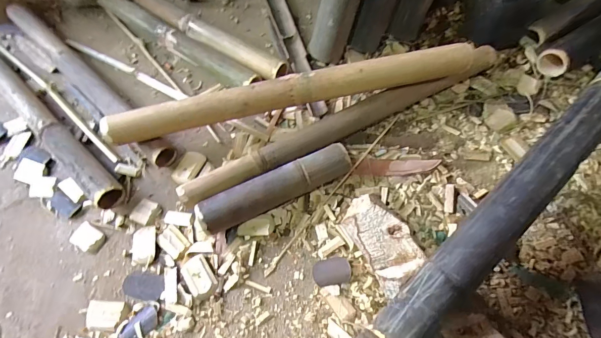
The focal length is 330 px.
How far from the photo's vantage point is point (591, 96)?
1.648ft

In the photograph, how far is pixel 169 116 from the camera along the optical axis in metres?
0.55

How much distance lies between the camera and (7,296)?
53.5 cm

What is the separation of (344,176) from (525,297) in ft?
1.07

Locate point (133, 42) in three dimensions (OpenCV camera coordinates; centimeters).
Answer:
(-39.9, -30.1, 79.0)

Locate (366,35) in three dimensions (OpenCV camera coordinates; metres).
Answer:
(0.140, -0.285, 0.705)

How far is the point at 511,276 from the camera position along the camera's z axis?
1.633ft

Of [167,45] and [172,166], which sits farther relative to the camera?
[167,45]

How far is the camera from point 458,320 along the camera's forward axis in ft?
1.36

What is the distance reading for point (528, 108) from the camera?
0.63 m

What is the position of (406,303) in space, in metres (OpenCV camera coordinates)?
(0.128, 0.163, 0.402)

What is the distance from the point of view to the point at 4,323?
1.682ft

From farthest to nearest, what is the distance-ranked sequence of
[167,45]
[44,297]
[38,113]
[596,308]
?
[167,45], [38,113], [44,297], [596,308]

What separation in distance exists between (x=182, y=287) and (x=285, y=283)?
6.25 inches

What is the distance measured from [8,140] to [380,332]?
30.69 inches

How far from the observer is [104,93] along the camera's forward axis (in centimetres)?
65.7

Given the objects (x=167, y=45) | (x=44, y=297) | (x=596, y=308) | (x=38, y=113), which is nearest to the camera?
(x=596, y=308)

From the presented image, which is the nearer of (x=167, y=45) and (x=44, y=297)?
(x=44, y=297)

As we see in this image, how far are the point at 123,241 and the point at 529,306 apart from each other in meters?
0.64

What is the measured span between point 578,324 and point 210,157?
2.076 ft

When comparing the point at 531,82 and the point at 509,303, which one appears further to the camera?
the point at 531,82

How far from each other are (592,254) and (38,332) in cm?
86.1

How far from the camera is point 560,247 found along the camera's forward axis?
522 mm
